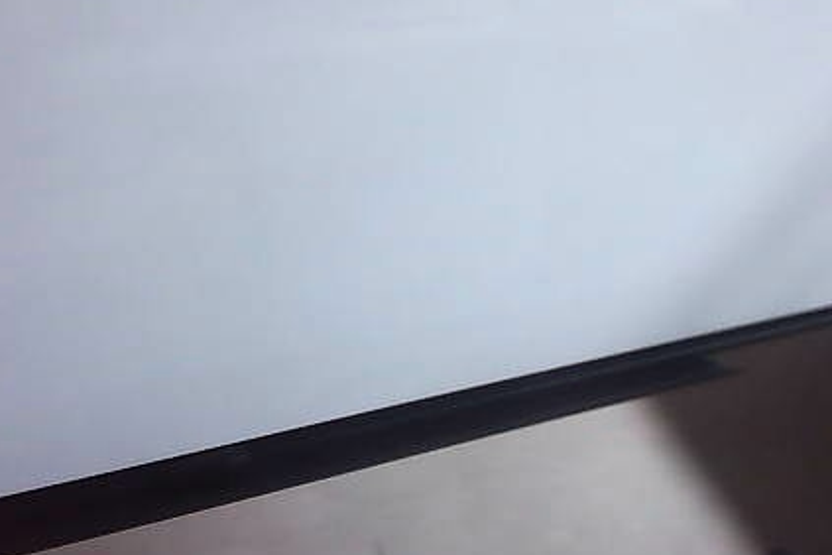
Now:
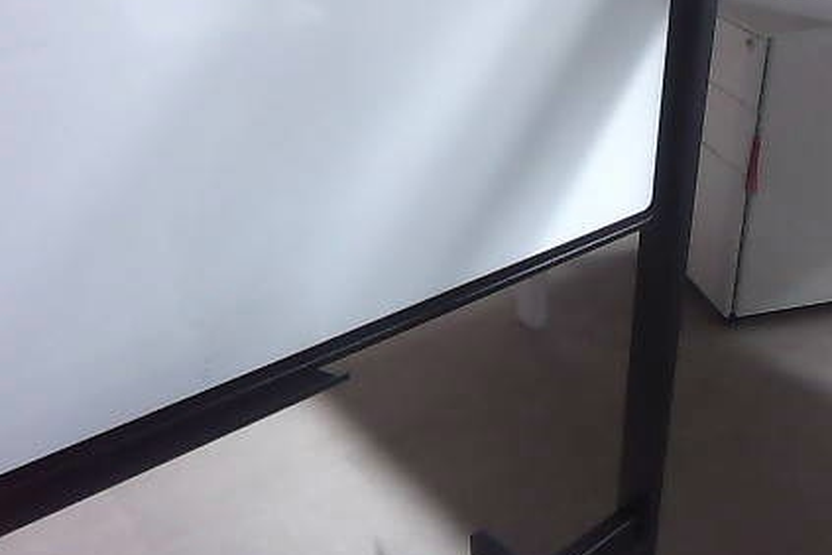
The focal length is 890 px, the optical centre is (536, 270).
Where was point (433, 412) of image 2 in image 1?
[742, 417]
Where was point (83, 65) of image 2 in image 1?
[576, 41]
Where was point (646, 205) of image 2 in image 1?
out of view
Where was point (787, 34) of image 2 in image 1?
out of view
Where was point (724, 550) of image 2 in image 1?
out of view
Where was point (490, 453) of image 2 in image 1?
[797, 473]
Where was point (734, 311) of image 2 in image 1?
out of view
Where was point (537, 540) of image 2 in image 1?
out of view
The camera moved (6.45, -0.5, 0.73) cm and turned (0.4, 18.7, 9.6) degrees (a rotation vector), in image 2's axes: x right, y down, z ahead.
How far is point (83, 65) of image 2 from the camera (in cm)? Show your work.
Same point in image 1: (576, 41)
Lens distortion: small
Without the rotation = (576, 41) rotated by (-0.4, -18.7, -9.6) degrees = (239, 59)
Parallax in x = 239 - 83 = 156 px
Pixels from centre = 239 - 536 = -297 px
Depth = (focal length · move right - pixels from centre · move ahead) / parallax = (890 · 6.45 - (-297) · 0.73) / 156 = (5740.5 - (-216.81)) / 156 = 5957.31 / 156 = 38.2 cm
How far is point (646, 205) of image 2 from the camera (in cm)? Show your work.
Same point in image 1: out of view, so can't triangulate
Estimated depth ≈ 72.5 cm
